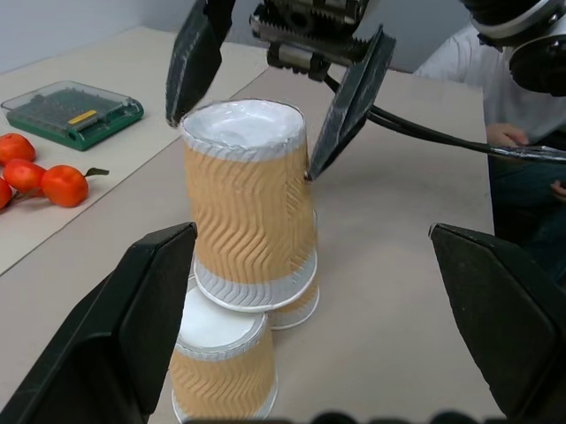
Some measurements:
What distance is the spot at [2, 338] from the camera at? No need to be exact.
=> Around 9 inches.
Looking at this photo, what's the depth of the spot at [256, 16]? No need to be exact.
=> Around 7 inches.
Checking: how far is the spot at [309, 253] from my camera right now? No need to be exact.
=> Around 7 inches.
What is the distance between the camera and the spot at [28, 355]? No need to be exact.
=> Around 9 inches.
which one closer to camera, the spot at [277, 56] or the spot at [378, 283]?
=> The spot at [277, 56].
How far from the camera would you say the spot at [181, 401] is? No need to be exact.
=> Around 8 inches.
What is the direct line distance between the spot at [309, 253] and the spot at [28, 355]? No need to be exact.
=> Around 8 inches.
